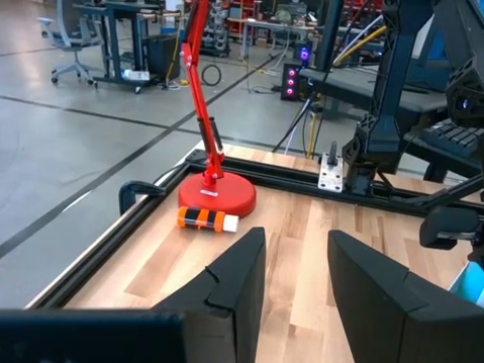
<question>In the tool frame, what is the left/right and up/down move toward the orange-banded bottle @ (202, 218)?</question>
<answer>Shift 118 mm left and 181 mm down.</answer>
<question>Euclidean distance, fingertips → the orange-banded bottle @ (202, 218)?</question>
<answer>Around 446 mm, I'd say.</answer>
